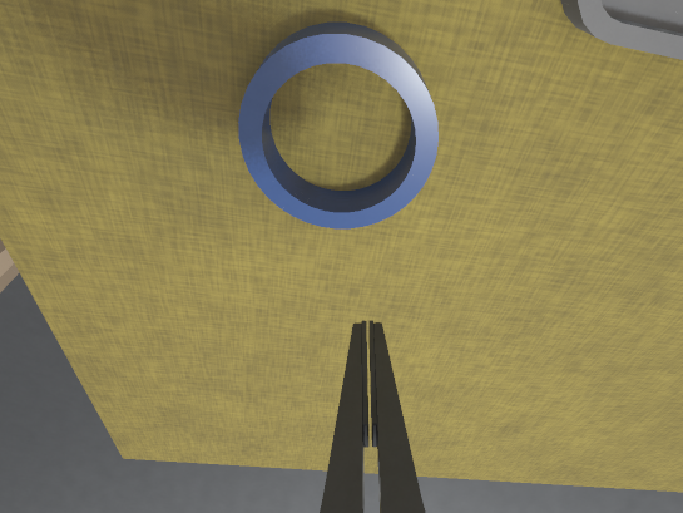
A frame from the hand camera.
Query: Check: the roll of tape seen at 316,197 lies to the left of the end effector? Answer yes or no.
Result: Yes
Query: For alignment with the spot at pixel 237,232, would you move the gripper left or right?
Result: Left
Query: How far in front of the end effector tip, along its axis, is the roll of tape seen at 316,197?
Result: 4.6 inches
